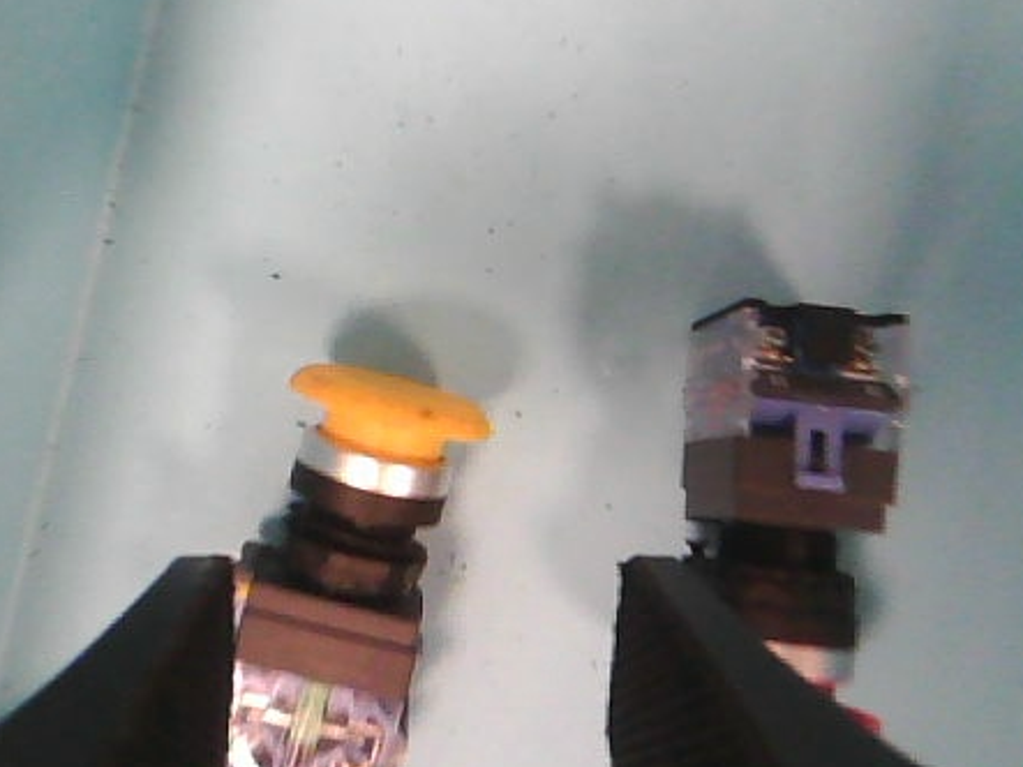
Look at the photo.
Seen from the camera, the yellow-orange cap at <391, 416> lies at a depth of one hundred ninety-eight millimetres.
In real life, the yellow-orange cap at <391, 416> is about thirty-four millimetres long.
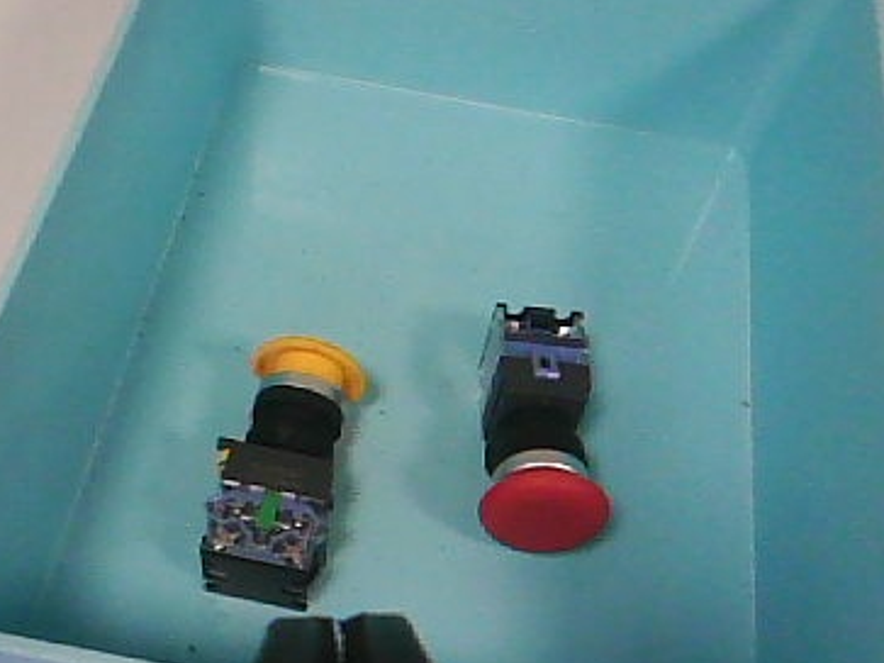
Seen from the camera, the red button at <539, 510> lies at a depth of three hundred fifty-five millimetres.
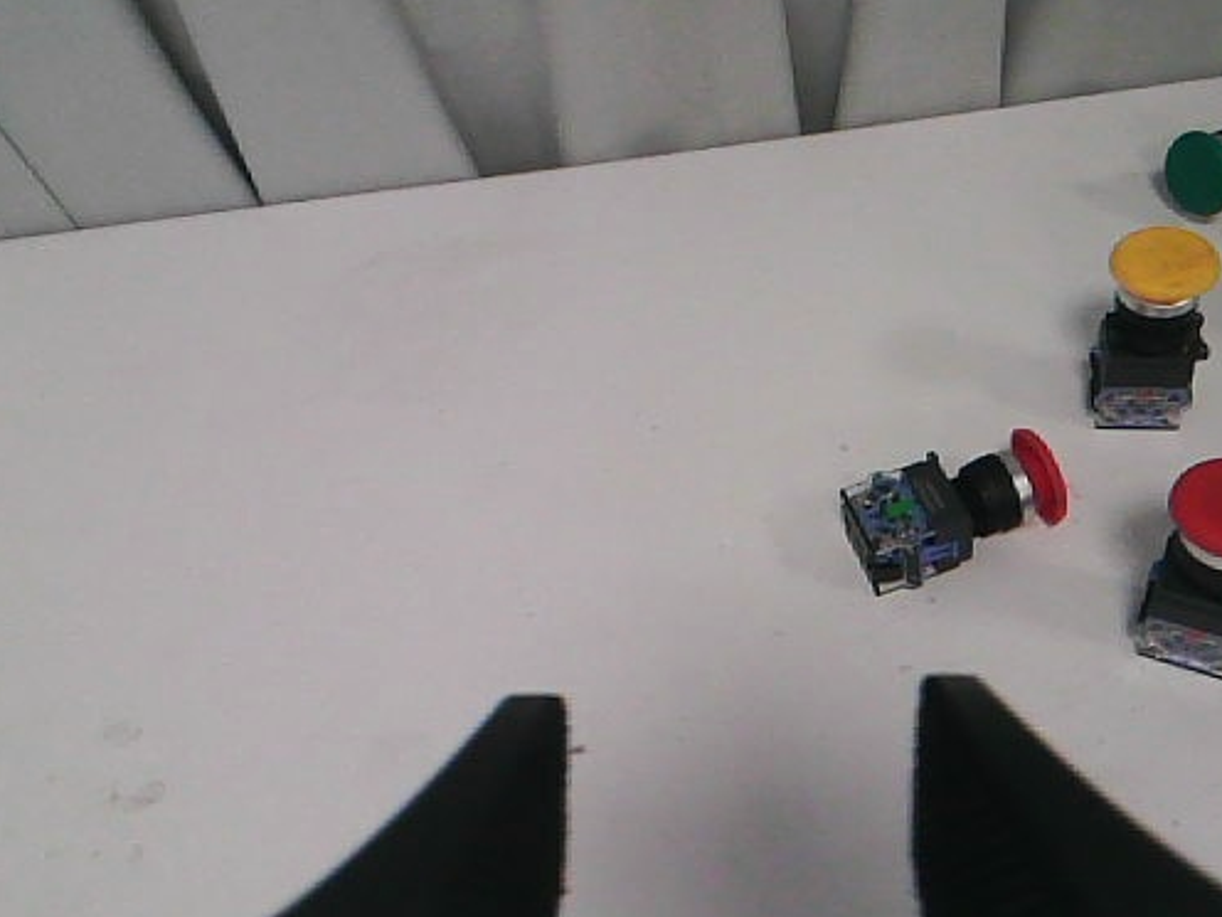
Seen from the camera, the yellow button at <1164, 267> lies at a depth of four hundred twenty-seven millimetres.
